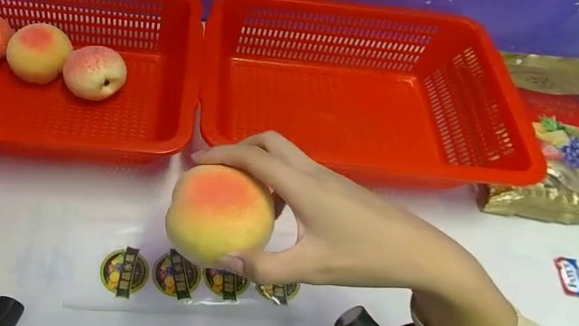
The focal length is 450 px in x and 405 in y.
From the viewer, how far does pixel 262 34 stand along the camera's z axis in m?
0.624

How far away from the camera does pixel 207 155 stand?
30.6 centimetres

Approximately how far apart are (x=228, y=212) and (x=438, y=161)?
1.330 feet

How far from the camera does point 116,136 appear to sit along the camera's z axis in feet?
1.721

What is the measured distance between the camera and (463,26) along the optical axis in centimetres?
62.0

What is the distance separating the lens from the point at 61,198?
1.543ft

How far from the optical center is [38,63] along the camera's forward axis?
0.482 metres

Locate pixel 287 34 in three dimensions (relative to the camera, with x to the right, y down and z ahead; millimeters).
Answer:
(-1, -196, 633)

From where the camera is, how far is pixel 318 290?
0.497 meters

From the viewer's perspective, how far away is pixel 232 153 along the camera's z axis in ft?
0.983

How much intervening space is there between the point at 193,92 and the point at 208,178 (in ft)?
0.664

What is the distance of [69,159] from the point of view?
495 mm

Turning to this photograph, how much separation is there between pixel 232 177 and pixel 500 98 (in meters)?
0.397

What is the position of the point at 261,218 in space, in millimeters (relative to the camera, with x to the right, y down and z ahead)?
(-18, 39, 298)

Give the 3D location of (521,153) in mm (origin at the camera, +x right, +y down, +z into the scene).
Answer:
(230, -14, 550)

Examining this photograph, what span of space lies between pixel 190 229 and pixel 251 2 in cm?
38.8

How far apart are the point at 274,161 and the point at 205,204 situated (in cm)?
5.3
